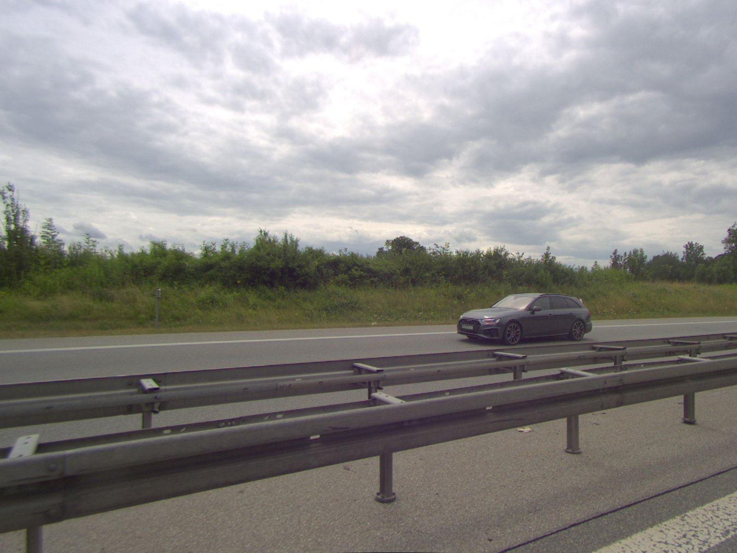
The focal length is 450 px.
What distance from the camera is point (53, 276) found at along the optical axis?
18.3m

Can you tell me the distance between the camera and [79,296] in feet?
57.3

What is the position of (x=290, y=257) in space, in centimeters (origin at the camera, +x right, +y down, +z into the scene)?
(-377, -87, 2246)

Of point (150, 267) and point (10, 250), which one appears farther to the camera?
point (150, 267)

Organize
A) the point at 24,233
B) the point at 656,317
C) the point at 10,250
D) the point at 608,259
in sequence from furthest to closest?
the point at 608,259, the point at 656,317, the point at 24,233, the point at 10,250

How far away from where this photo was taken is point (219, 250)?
877 inches

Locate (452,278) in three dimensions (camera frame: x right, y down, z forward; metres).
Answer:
(5.19, 0.11, 27.72)

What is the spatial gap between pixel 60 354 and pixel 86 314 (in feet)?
26.0

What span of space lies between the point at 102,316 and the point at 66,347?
6892 millimetres

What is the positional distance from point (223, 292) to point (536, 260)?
2140cm

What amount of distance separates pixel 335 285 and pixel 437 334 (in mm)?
9756

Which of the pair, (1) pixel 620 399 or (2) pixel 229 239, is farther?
(2) pixel 229 239

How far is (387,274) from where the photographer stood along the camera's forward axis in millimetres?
25208

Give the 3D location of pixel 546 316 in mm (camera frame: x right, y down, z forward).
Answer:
(5426, 1181, 13529)

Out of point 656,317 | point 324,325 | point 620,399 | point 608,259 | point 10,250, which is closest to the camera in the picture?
point 620,399

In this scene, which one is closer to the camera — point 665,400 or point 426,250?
point 665,400

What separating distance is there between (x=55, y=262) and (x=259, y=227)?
8.69m

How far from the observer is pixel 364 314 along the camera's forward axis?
67.9 ft

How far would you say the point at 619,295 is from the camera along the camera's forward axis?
1273 inches

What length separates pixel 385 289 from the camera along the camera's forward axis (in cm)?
2406

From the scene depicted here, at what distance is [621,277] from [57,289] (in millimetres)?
36807

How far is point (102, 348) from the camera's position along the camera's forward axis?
10360 mm

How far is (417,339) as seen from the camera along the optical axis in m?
12.6
